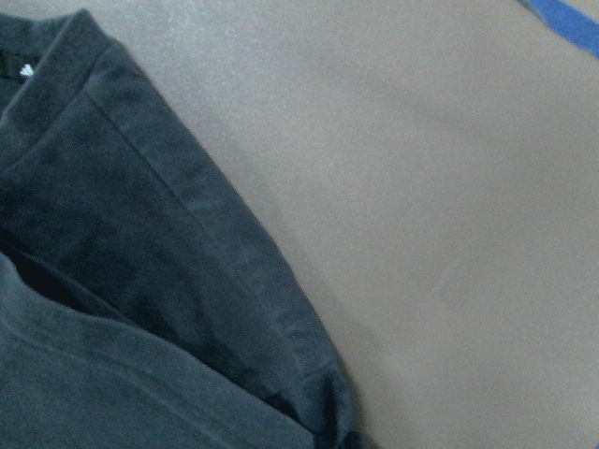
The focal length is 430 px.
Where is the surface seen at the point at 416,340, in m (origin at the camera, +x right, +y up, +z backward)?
(0.041, -0.042, -0.155)

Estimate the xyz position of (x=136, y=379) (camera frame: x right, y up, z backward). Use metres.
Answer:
(-0.068, -0.064, -0.178)

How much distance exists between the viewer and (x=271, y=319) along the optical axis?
0.167 m

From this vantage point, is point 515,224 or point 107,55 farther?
point 107,55

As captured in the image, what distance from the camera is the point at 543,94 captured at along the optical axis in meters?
0.149

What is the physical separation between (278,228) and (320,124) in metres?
0.041

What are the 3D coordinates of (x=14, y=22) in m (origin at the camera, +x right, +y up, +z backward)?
(-0.117, 0.082, -0.175)

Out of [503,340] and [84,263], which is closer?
[503,340]

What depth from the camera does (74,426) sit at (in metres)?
0.182

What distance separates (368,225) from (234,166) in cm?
5.4

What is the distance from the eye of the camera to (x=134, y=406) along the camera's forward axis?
17.8 cm

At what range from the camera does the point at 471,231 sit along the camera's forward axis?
0.152 metres

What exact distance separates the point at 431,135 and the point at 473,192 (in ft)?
0.081

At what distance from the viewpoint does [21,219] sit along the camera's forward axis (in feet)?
0.583

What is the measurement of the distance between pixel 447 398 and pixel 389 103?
0.351ft

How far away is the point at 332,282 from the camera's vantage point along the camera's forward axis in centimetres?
15.8

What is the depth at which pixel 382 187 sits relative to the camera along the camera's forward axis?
15.5 centimetres

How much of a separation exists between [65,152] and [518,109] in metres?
0.181

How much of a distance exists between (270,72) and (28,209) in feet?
0.376

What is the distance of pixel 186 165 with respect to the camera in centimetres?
16.4

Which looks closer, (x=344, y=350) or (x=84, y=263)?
(x=344, y=350)
